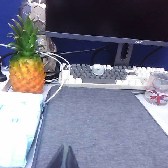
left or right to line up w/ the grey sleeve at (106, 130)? Right, as far as I can tell.
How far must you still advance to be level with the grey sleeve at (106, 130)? Approximately 0.188 metres.
